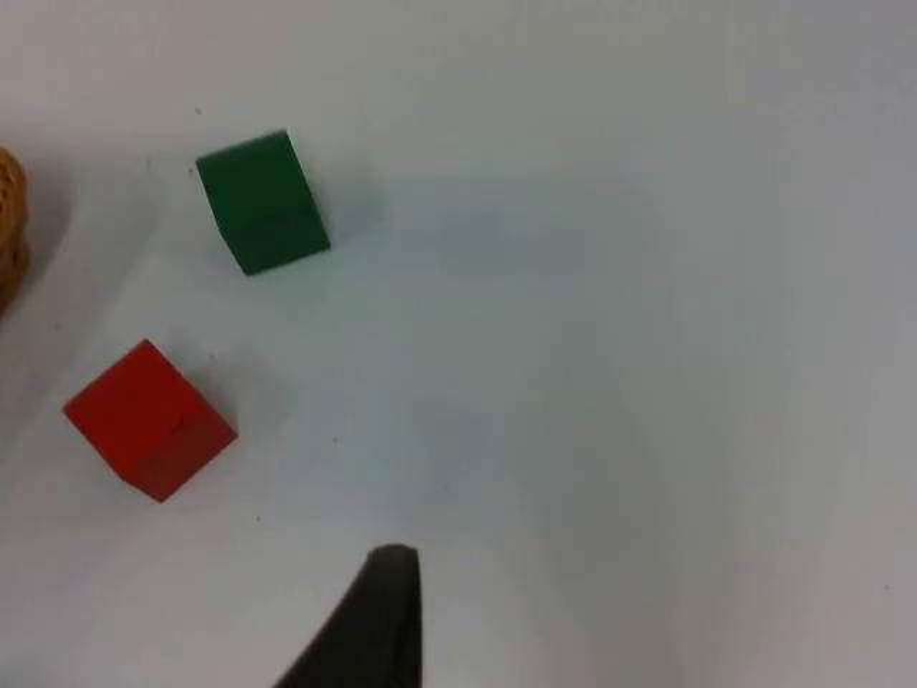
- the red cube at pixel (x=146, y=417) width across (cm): 6.5
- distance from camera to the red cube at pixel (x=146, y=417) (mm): 398
